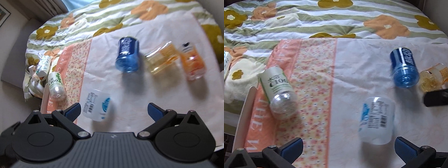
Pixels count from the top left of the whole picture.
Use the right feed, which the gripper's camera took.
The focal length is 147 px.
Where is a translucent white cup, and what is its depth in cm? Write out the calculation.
Location: (377, 120)
Endpoints: (374, 144), (381, 97)
Apparent span = √((381 − 374)² + (144 − 97)²) = 48 px
True span ≈ 8.3 cm
Depth = focal length × true span ÷ apparent span = 147 × 8.3 ÷ 48 = 25.4 cm
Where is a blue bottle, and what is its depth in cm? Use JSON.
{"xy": [404, 67], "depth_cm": 29.7}
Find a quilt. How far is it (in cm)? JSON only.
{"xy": [316, 16], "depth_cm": 79.3}
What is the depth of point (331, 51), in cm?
39.1
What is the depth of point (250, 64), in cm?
59.3
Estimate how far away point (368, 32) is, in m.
0.727
